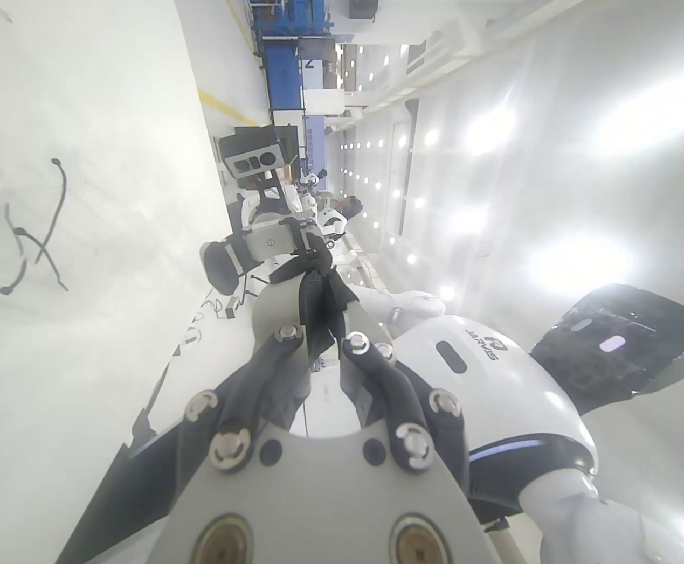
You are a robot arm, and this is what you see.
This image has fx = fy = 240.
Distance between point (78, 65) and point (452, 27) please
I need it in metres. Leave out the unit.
5.98

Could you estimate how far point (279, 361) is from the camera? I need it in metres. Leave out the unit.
0.08

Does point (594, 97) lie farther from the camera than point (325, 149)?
No.

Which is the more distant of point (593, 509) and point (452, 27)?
point (452, 27)

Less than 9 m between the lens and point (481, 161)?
Yes.

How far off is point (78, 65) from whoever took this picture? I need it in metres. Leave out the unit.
0.26

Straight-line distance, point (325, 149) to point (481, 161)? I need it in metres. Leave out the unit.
3.75

